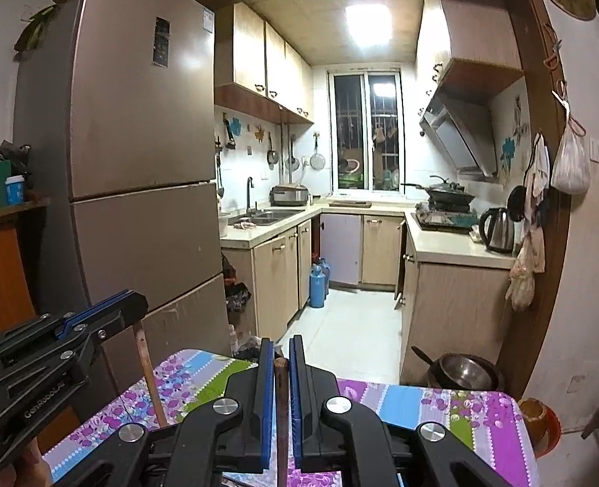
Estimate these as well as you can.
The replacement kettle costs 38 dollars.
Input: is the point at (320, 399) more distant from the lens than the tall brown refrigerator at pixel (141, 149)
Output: nope
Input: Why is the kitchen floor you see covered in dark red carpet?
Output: It isn't; the floor is pale and smooth.
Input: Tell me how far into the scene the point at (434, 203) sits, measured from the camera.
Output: approx. 187.9 centimetres
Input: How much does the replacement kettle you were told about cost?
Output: 38 dollars.
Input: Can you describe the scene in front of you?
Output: I'm looking across a table with a colorful floral and striped cover into a small kitchen. There are wooden cabinets, light countertops, a sink, a stove with a pan on it and a window at the far end. A tall refrigerator stands on the left, and black gripper parts are in the foreground.
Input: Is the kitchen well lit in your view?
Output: Yes, a bright ceiling light illuminates the kitchen, though the light itself looks washed out.
